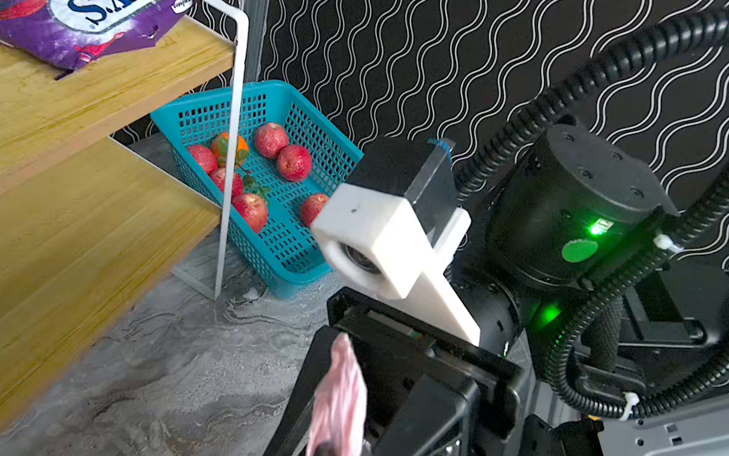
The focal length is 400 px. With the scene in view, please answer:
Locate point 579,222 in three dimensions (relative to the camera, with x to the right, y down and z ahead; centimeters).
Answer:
(9.5, -0.2, 18.2)

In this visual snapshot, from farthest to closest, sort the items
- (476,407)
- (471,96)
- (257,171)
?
(257,171) → (471,96) → (476,407)

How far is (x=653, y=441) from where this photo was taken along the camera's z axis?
376mm

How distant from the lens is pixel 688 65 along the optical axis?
18.79 inches

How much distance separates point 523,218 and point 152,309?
470 millimetres

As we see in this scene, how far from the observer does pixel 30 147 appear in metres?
0.18

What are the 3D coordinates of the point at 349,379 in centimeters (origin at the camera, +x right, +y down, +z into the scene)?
(-0.4, 3.4, 9.5)

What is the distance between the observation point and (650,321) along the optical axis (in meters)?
0.23

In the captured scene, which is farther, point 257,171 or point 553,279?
point 257,171

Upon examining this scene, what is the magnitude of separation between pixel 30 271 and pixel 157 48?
0.665ft

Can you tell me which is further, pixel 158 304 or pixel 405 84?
pixel 405 84

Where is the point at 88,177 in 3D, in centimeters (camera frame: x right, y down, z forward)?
(-27.6, -4.7, 39.0)

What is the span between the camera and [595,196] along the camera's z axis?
173mm

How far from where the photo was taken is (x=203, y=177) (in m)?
0.52

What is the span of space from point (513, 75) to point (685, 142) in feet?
0.72

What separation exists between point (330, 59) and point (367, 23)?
10.0 centimetres

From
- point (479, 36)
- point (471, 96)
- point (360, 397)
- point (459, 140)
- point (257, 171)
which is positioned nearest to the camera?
point (360, 397)

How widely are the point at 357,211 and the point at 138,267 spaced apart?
302mm

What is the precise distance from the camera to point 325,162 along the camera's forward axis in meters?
0.72

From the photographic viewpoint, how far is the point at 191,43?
0.29m

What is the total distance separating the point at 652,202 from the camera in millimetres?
180

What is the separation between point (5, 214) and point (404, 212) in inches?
15.38

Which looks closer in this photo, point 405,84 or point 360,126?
point 405,84
